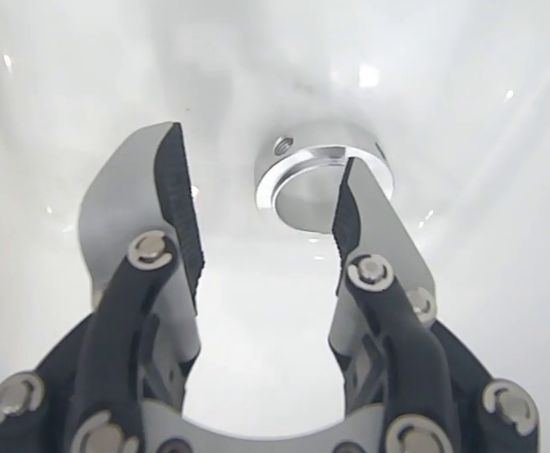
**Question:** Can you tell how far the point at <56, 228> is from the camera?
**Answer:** 17.5 centimeters.

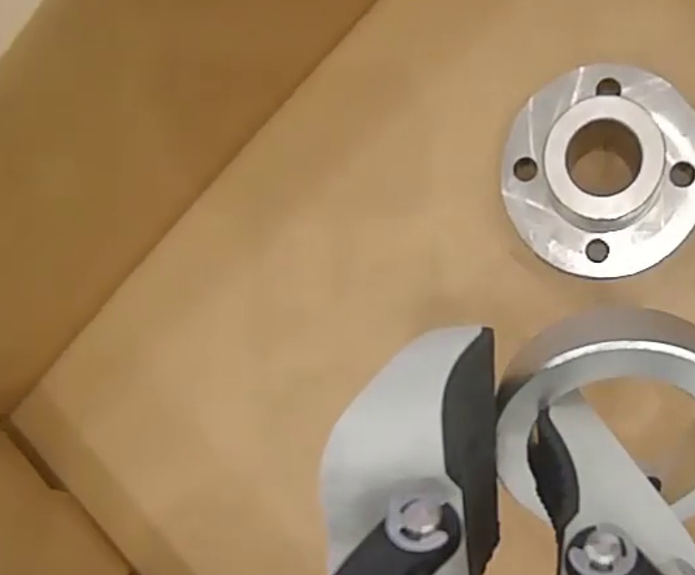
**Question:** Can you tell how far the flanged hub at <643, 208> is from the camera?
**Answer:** 15.1 centimeters.

